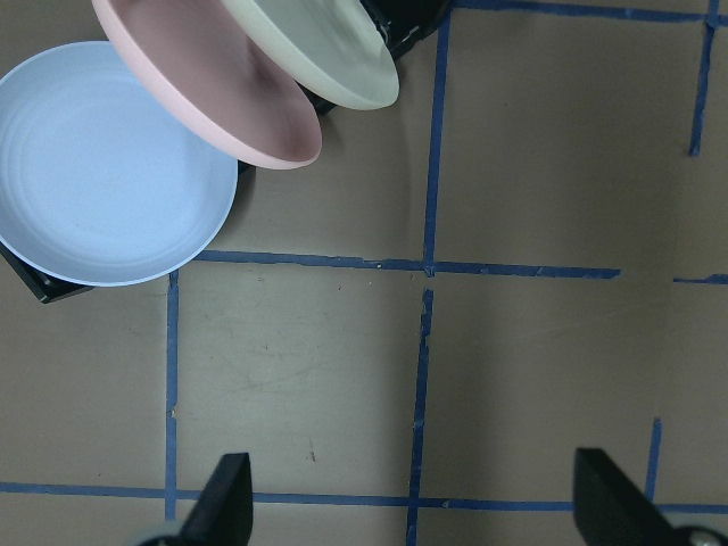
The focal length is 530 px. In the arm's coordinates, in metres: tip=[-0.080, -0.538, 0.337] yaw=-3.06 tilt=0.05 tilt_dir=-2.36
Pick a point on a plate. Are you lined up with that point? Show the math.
Plate: at (115, 193)
Where the gripper would land: (368, 305)
Gap right in the picture ≈ -0.224 m
Gap up in the picture ≈ 0.110 m
Picture right, in the arm's axes = (cos(yaw), sin(yaw)) = (cos(-3.06), sin(-3.06)) = (-0.997, -0.082)
Picture up, in the arm's axes = (-sin(yaw), cos(yaw)) = (0.082, -0.997)
Move = gap right · picture right + gap up · picture up = -0.224 · (-0.997, -0.082) + 0.110 · (0.082, -0.997) = (0.232, -0.091) m
New position = tip + move = (-0.080, -0.538) + (0.232, -0.091) = (0.152, -0.629) m
Distance to move = √(0.232² + (-0.091)²) = 0.249 m
Lined up (within 0.02 m)? 0.249 ≥ 0.02, so no
